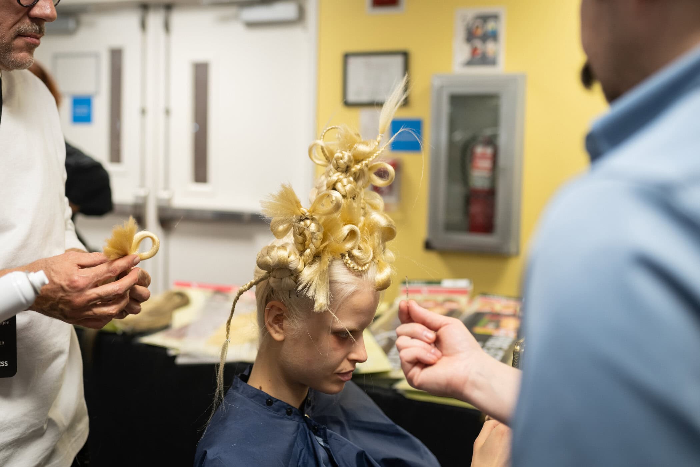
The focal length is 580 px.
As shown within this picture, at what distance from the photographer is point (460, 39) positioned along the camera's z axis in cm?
344

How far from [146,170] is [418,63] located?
81.2 inches

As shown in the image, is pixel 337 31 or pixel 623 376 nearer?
pixel 623 376

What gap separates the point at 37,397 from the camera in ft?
4.19

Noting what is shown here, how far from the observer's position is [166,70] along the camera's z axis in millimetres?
4082

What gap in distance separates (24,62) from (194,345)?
1.13 meters

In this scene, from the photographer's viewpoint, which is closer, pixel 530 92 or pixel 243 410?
pixel 243 410

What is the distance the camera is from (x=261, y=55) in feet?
12.7

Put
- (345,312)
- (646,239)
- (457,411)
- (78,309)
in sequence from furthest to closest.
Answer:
(457,411) > (345,312) > (78,309) > (646,239)

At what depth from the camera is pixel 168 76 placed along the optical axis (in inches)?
161

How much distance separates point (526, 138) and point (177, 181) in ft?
7.81

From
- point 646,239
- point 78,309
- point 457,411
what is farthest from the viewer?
point 457,411

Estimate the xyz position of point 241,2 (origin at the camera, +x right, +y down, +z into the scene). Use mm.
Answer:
(-712, -1510, 3818)

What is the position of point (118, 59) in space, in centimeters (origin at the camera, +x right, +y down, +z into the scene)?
(-167, -125, 421)

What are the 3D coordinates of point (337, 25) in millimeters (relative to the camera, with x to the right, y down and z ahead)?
(-78, -1301, 3648)

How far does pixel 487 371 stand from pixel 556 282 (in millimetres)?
452

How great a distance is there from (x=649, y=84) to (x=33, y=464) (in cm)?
137

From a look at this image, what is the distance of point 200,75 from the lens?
13.3 feet

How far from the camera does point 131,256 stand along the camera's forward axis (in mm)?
1213

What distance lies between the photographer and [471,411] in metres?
1.66

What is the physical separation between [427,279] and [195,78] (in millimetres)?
2106

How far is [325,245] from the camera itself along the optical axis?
1.34 m
